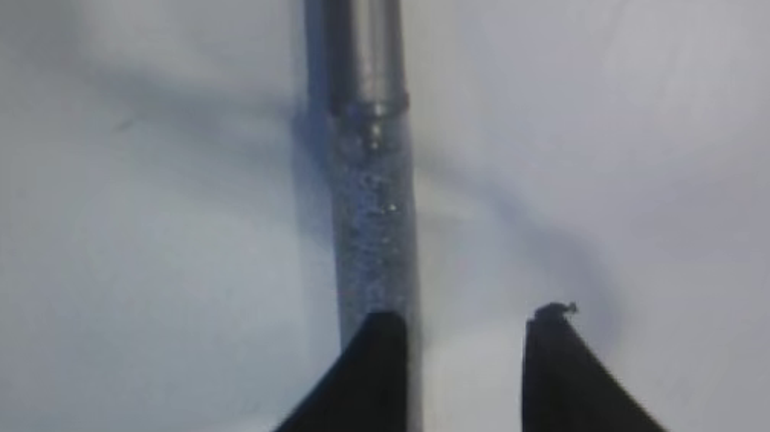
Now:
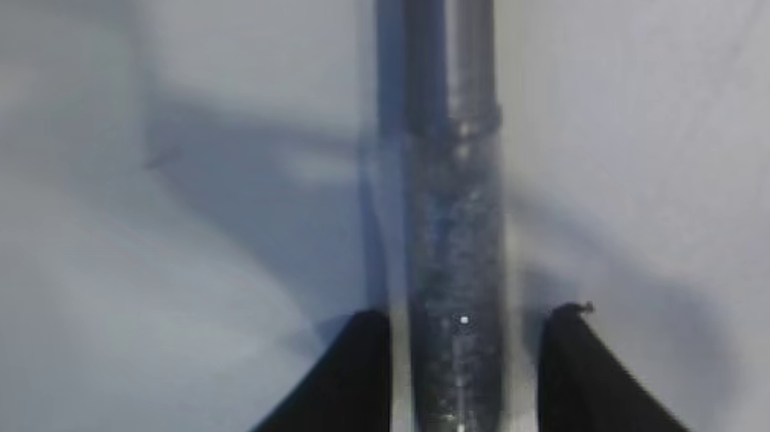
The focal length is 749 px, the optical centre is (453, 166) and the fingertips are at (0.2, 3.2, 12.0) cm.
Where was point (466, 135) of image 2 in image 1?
[378, 114]
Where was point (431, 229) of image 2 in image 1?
[349, 191]
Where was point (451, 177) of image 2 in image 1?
[365, 150]
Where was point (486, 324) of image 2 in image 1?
[394, 277]
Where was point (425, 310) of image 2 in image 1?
[343, 262]
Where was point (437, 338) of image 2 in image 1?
[354, 287]
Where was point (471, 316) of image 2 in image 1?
[381, 269]
